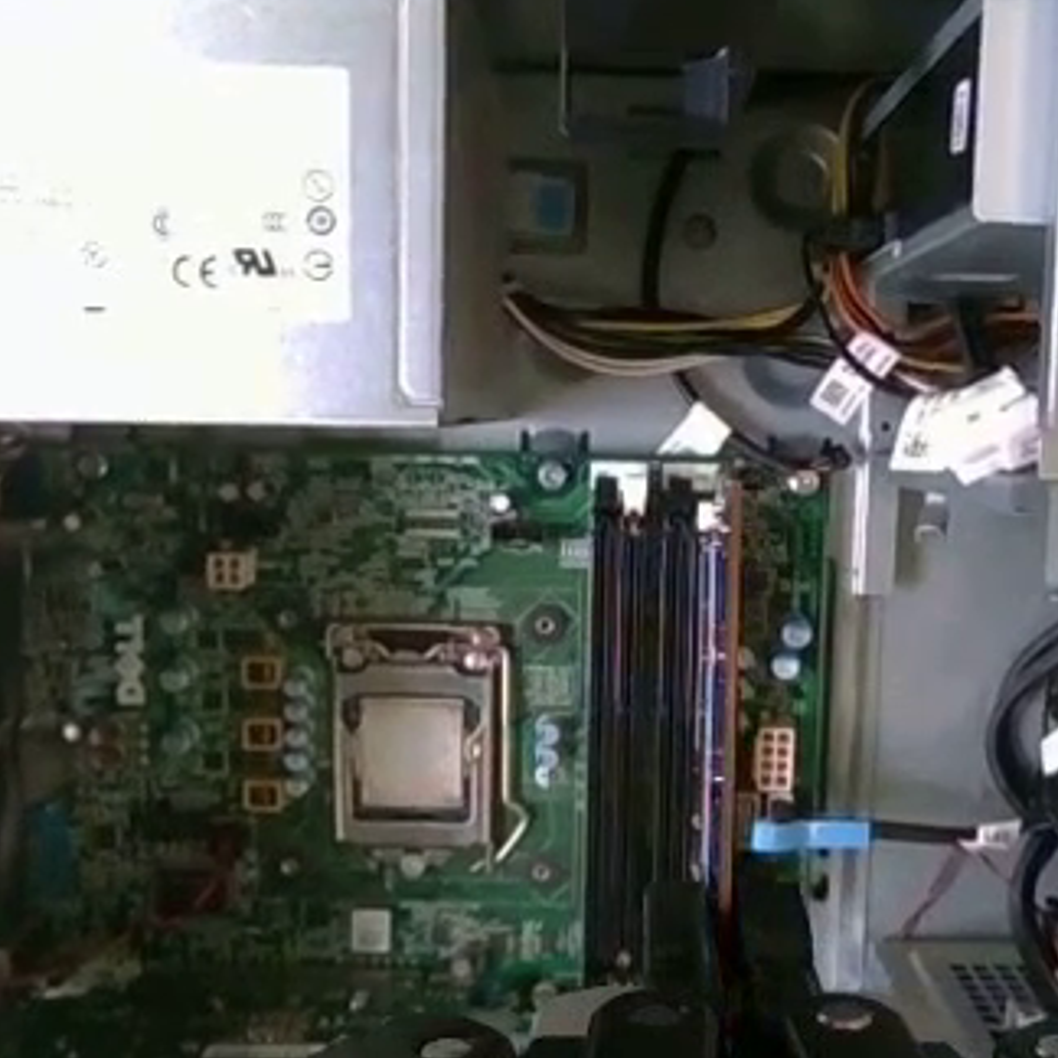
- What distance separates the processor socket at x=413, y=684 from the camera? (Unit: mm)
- 375 mm
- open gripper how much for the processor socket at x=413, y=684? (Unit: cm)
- 4.7 cm
